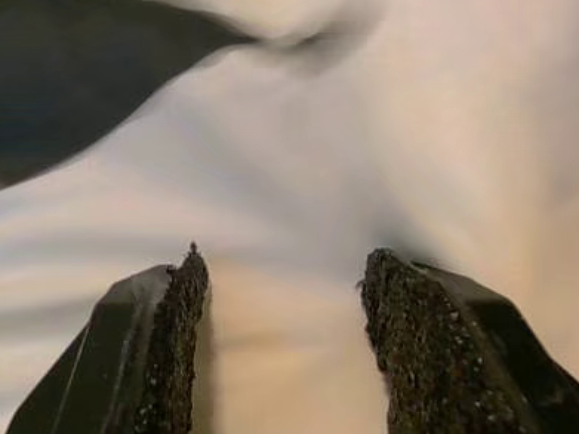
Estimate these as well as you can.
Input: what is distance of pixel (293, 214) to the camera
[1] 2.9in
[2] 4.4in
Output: 2
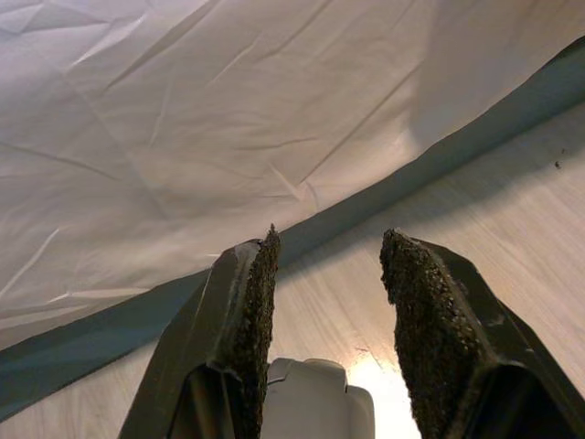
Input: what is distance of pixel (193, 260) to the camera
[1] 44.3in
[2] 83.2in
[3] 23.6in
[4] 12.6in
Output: 4
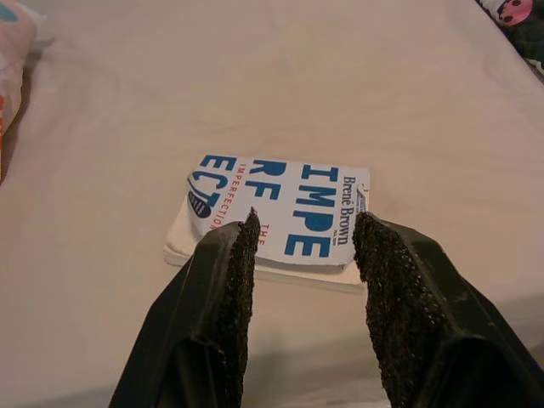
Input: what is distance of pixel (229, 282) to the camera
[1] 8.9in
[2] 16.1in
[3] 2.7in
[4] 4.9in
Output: 3
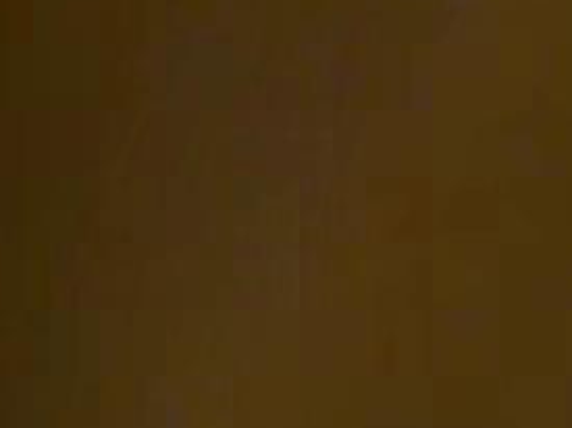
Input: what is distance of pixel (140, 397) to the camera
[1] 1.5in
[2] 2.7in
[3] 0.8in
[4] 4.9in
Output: 2
